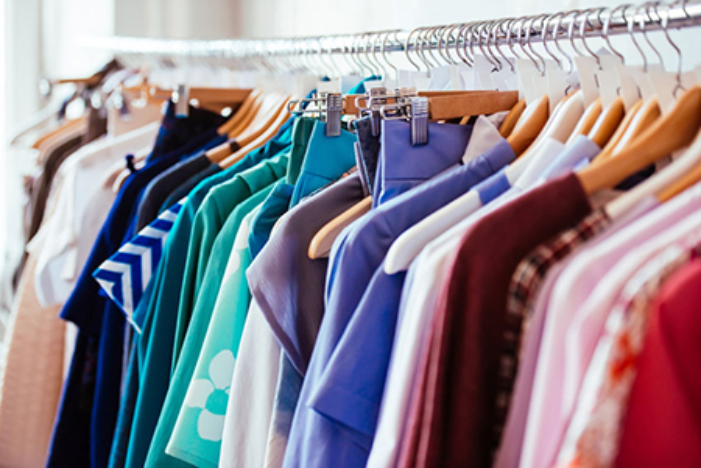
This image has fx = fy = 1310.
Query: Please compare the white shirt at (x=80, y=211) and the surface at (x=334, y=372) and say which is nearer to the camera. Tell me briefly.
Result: The surface at (x=334, y=372), it seems.
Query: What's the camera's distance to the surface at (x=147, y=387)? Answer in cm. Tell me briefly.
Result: Roughly 178 centimeters.
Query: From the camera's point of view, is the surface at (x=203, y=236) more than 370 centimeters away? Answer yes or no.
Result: No
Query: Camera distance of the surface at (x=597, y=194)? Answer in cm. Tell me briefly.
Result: Somewhere near 131 centimeters.
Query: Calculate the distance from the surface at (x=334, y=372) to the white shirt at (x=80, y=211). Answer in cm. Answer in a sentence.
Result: I get 90 centimeters.
